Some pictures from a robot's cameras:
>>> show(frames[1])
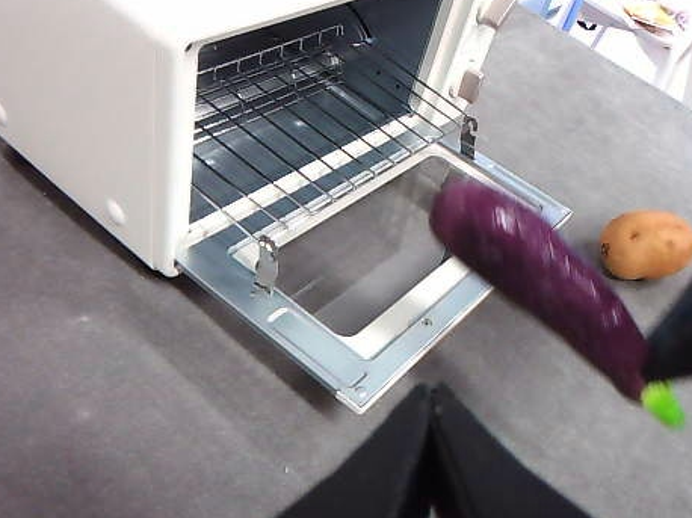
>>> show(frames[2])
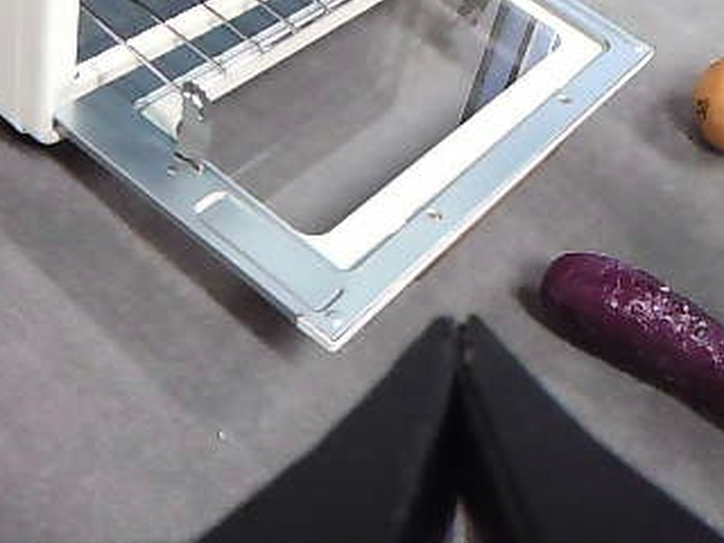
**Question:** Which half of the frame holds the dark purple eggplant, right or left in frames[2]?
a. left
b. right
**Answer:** b

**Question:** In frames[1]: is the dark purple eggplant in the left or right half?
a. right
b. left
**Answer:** a

